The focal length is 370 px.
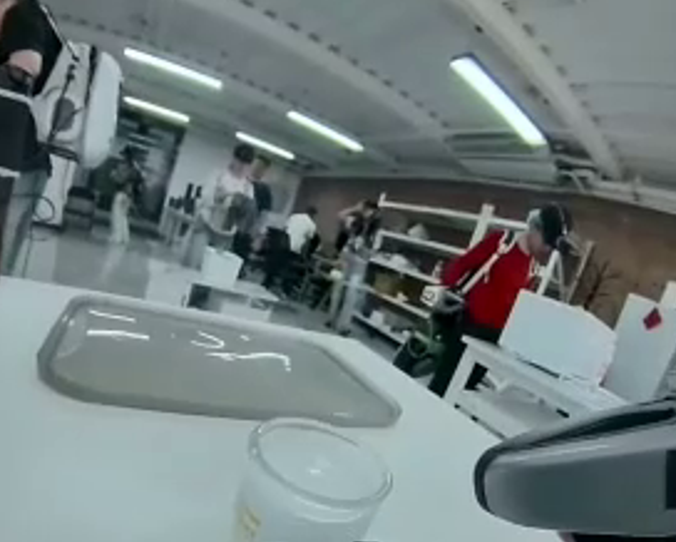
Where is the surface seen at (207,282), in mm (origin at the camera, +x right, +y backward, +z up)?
(-947, -2667, -63)

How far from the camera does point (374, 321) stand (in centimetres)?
506.2

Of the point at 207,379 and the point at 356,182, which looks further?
the point at 356,182

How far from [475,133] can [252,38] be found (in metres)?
2.73

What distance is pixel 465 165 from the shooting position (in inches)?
185.57

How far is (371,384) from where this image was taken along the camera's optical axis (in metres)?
0.47

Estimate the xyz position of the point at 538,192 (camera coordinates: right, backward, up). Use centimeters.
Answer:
(231.0, -418.2, 97.7)

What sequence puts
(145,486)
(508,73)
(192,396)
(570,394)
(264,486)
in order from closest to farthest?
(264,486), (145,486), (192,396), (570,394), (508,73)

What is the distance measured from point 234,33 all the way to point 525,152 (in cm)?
340.4

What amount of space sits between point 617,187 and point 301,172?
4.44 m

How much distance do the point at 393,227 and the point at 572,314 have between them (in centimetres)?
438.6

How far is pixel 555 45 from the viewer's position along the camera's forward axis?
2.44 metres

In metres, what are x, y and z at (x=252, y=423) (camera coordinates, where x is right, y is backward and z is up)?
(-0.071, -0.284, -0.123)

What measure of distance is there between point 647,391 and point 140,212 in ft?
21.96

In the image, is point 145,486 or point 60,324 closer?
point 145,486

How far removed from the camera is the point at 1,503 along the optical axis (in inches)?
4.72

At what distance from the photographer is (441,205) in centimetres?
523.2

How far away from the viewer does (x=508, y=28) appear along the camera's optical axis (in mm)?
2345

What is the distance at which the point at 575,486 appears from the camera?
0.314 feet

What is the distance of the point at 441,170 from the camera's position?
5282mm

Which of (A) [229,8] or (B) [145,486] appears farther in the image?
(A) [229,8]

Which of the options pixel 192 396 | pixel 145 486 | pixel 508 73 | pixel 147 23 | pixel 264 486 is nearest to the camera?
pixel 264 486

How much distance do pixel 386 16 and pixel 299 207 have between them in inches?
137.88
